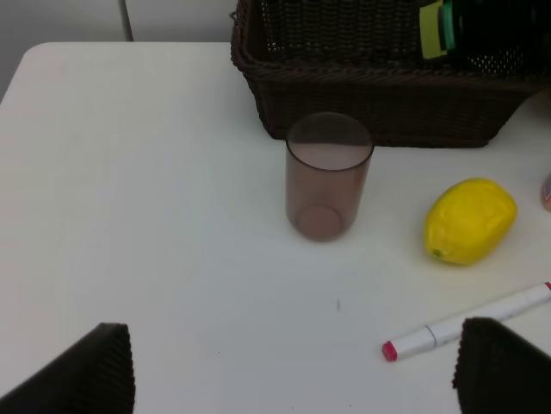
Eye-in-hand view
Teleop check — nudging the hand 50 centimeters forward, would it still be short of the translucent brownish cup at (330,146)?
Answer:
No.
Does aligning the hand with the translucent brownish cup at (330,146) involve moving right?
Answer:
Yes.
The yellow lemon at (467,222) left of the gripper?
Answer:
No.
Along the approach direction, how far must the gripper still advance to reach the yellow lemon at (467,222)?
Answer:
The yellow lemon at (467,222) is 26.7 centimeters ahead.
